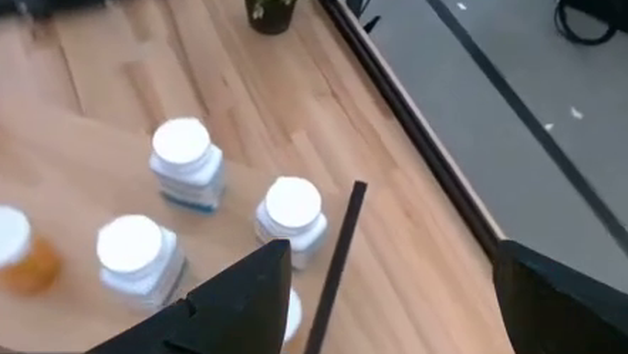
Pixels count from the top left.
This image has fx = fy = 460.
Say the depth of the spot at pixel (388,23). 200.4 centimeters
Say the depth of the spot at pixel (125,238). 30.5 centimeters
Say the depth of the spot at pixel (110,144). 43.1 centimeters
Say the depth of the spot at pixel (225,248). 39.3 centimeters
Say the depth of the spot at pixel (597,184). 168.0 centimeters
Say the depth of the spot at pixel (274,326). 9.1 centimeters
